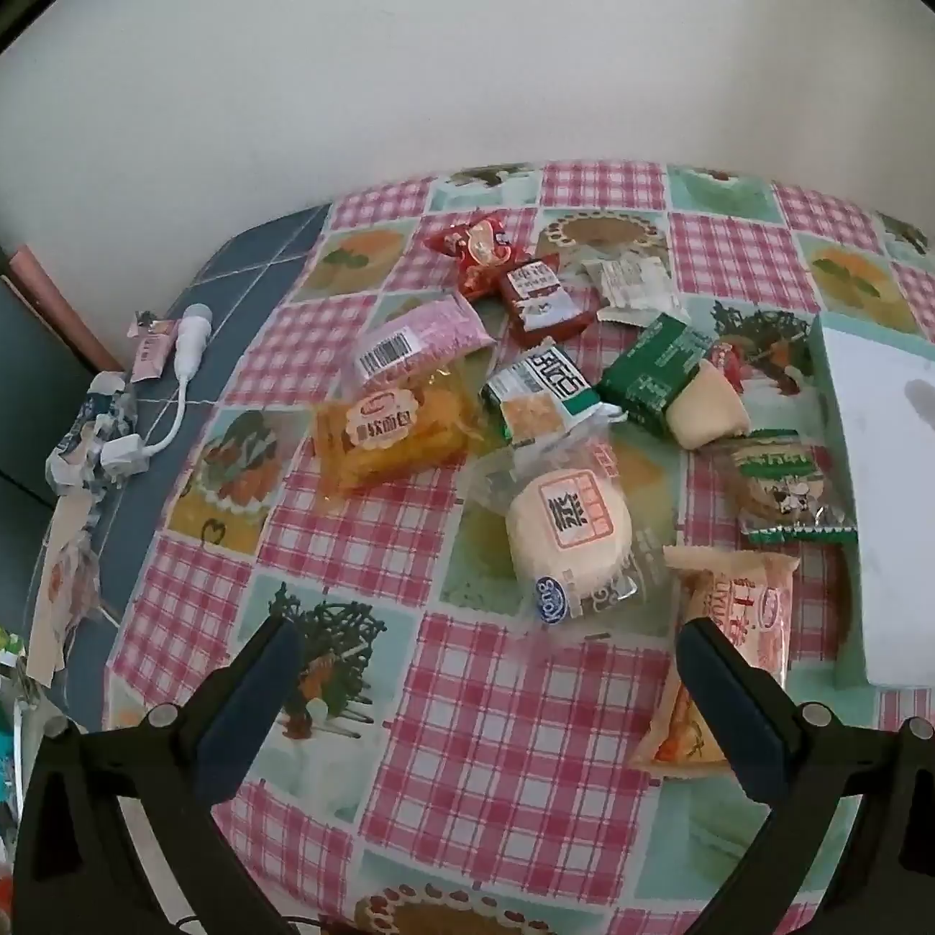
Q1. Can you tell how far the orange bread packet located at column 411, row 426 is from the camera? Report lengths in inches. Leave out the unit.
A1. 8.9

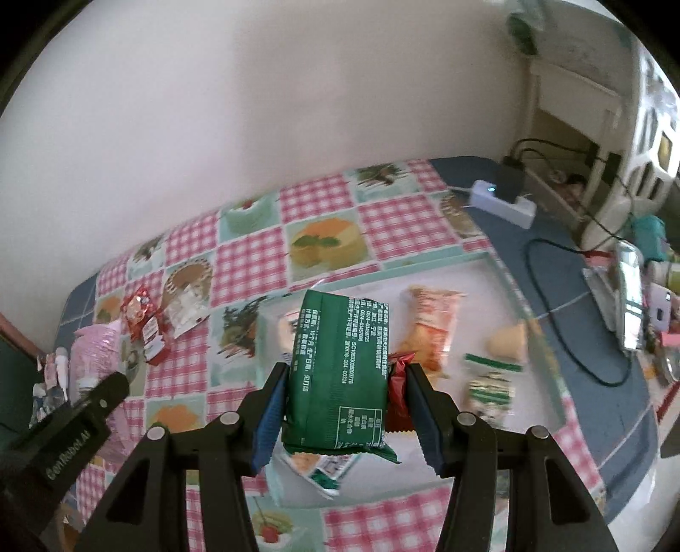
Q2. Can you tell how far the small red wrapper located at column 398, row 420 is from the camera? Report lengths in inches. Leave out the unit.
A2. 4.0

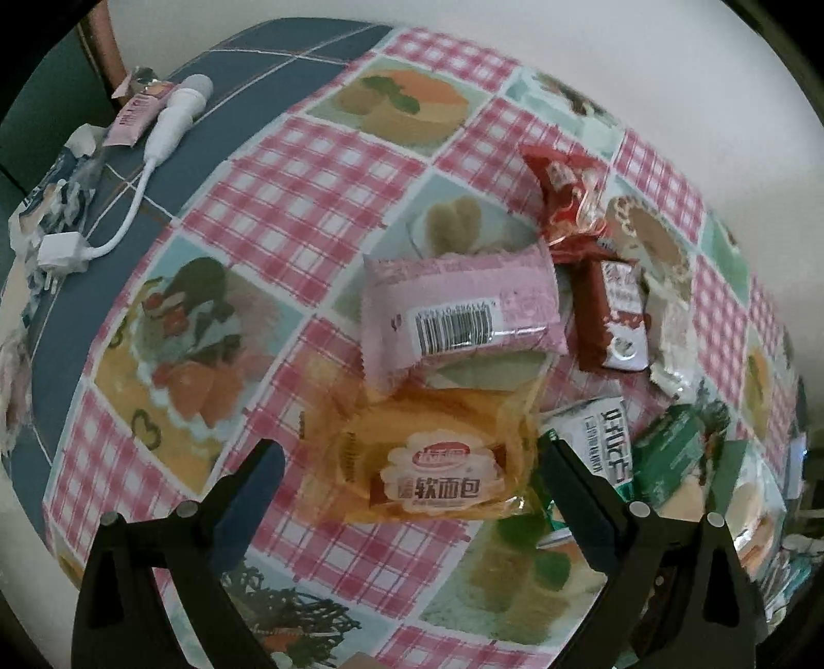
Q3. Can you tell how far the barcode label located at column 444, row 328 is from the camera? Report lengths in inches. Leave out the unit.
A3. 4.9

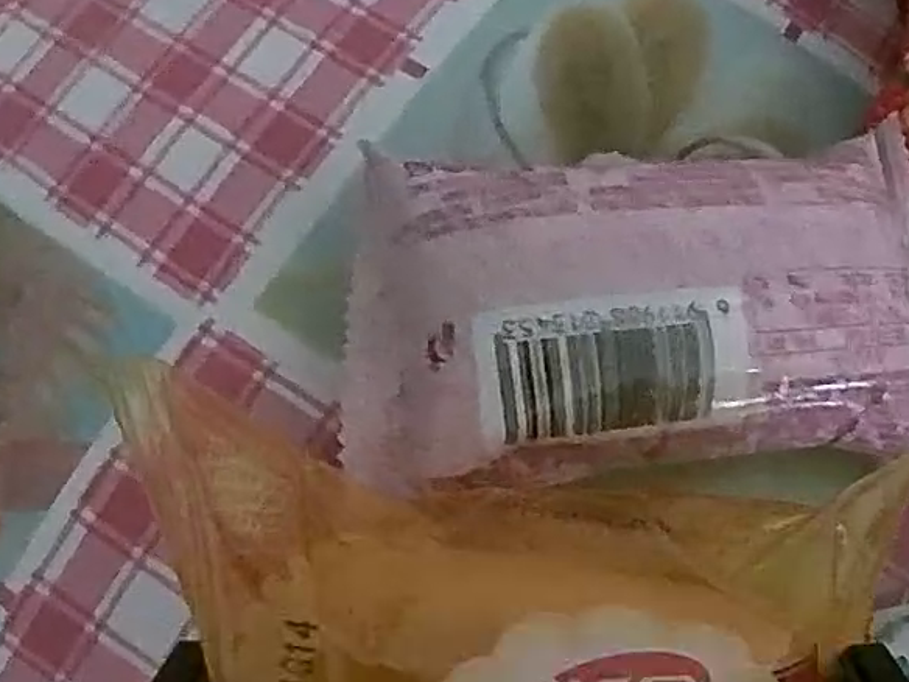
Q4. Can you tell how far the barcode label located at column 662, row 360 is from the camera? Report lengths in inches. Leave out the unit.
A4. 5.3

